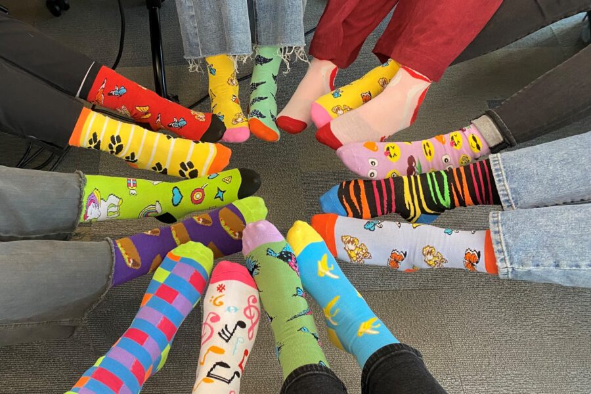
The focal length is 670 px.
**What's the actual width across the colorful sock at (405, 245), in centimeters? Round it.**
The colorful sock at (405, 245) is roughly 7 centimeters across.

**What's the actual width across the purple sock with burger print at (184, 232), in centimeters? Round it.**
The purple sock with burger print at (184, 232) is roughly 8 centimeters across.

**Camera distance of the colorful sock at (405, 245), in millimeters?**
From the viewpoint of this photo, the colorful sock at (405, 245) is 1061 millimeters away.

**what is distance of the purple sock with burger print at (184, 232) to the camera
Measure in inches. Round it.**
Measured from the camera, the purple sock with burger print at (184, 232) is 43 inches away.

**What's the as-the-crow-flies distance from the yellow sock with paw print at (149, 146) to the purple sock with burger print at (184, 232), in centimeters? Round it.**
The purple sock with burger print at (184, 232) lies at a distance from the yellow sock with paw print at (149, 146) of about 16 centimeters.

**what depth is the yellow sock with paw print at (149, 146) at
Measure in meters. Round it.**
Seen from the camera, the yellow sock with paw print at (149, 146) lies at a depth of 1.12 meters.

